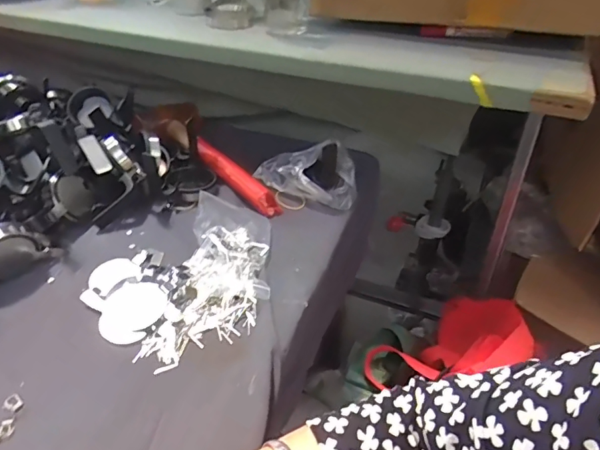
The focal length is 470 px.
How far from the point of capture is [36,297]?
0.513 m

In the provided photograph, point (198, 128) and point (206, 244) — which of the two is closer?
point (206, 244)

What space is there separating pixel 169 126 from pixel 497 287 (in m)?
0.733

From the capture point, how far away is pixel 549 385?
10.61 inches

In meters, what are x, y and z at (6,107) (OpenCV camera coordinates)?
(-0.460, -0.184, 0.725)

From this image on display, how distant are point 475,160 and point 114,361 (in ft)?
4.009

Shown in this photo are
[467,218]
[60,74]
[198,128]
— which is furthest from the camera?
[467,218]

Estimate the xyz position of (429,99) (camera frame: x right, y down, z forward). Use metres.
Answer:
(0.159, -0.154, 0.579)

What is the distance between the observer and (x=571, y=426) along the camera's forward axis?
0.812 ft

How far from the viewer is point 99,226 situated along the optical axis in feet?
2.011

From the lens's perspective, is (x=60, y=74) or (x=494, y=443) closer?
(x=494, y=443)

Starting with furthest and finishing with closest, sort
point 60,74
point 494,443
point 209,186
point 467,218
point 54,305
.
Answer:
point 467,218 > point 60,74 > point 209,186 > point 54,305 > point 494,443

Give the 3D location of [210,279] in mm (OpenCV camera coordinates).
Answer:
(-100, 60, 519)

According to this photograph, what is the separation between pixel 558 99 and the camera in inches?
20.14

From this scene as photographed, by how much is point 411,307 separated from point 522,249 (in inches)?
9.68

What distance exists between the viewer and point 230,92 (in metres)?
0.807

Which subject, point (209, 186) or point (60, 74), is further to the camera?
point (60, 74)

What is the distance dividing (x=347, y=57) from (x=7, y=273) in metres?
0.480

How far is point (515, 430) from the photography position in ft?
0.915

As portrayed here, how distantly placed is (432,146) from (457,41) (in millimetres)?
205

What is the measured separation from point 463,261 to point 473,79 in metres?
0.837

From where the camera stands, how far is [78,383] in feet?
1.426

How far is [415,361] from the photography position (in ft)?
2.366
